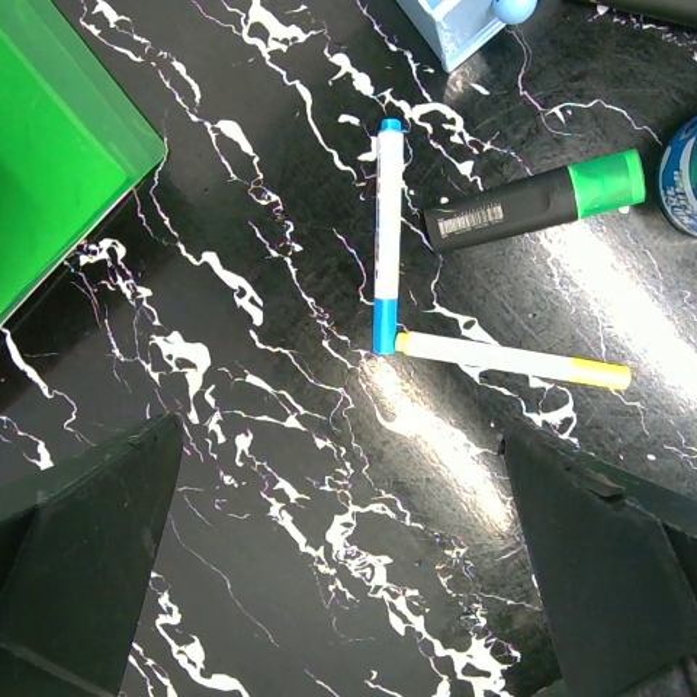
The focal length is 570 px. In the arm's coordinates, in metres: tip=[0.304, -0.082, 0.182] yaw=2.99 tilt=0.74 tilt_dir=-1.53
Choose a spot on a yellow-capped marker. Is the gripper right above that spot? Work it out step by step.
Yellow-capped marker: pixel (508, 356)
Where the gripper would land: (398, 348)
Offset right in the image ≈ 0.059 m
Offset up in the image ≈ -0.003 m
Image right, in the arm's axes = (cos(yaw), sin(yaw)) = (cos(2.99), sin(2.99)) = (-0.989, 0.151)
Image up, in the arm's axes = (-sin(yaw), cos(yaw)) = (-0.151, -0.989)
Move = offset right × image right + offset up × image up = 0.059 × (-0.989, 0.151) + (-0.003) × (-0.151, -0.989) = (-0.058, 0.012) m
Goal = tip + move = (0.304, -0.082) + (-0.058, 0.012) = (0.246, -0.070) m
Length of the move = √((-0.058)² + 0.012²) = 0.059 m
Lined up (within 0.02 m)? 0.059 ≥ 0.02, so no
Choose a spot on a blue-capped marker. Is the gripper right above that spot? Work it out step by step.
Blue-capped marker: pixel (388, 240)
Where the gripper would land: (398, 348)
Offset right in the image ≈ -0.007 m
Offset up in the image ≈ 0.058 m
Image right, in the arm's axes = (cos(yaw), sin(yaw)) = (cos(2.99), sin(2.99)) = (-0.989, 0.151)
Image up, in the arm's axes = (-sin(yaw), cos(yaw)) = (-0.151, -0.989)
Move = offset right × image right + offset up × image up = -0.007 × (-0.989, 0.151) + 0.058 × (-0.151, -0.989) = (-0.002, -0.058) m
Goal = tip + move = (0.304, -0.082) + (-0.002, -0.058) = (0.302, -0.140) m
Length of the move = √((-0.002)² + (-0.058)²) = 0.058 m
Lined up (within 0.02 m)? 0.058 ≥ 0.02, so no
